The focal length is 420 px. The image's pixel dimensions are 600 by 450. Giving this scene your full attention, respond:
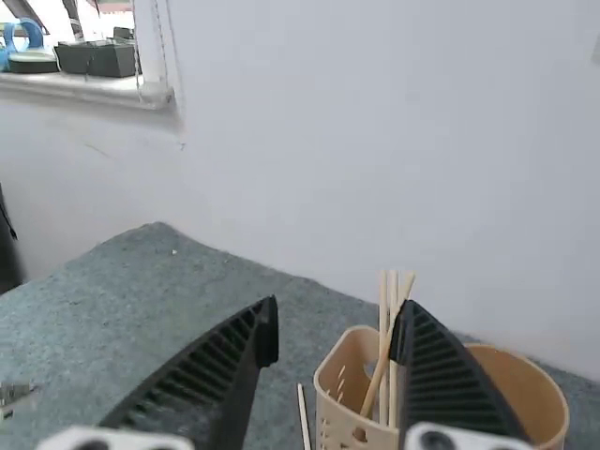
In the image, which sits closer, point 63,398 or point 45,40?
point 63,398

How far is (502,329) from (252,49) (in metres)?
0.47

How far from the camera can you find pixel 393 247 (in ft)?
1.84

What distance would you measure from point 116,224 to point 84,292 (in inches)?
12.13

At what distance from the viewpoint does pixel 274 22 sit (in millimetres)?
516

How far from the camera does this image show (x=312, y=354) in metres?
0.51

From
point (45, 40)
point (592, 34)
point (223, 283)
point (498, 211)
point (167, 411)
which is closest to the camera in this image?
point (167, 411)

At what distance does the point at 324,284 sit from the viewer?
654mm

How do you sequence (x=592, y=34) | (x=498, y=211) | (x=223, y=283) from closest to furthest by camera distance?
(x=592, y=34) → (x=498, y=211) → (x=223, y=283)

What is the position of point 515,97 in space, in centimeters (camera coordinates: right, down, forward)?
(21.1, -11.9, 41.3)

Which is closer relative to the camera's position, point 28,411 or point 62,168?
point 28,411

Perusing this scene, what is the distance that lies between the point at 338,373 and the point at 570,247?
11.71 inches

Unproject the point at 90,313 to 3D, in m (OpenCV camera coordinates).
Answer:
(-0.289, 0.129, 0.601)

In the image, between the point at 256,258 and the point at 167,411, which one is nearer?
the point at 167,411

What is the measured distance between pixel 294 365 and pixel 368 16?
0.40 m

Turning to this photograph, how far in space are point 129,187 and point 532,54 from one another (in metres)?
0.71

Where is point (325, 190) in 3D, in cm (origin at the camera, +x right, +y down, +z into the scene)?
(4.0, -4.2, 58.4)

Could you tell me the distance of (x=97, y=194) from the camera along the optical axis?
0.92 meters

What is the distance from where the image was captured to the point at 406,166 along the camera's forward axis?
50.5cm

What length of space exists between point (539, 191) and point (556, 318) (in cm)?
15.0

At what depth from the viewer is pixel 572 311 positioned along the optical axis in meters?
0.46

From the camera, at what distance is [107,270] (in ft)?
2.25

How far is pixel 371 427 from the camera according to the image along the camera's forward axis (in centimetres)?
25.5
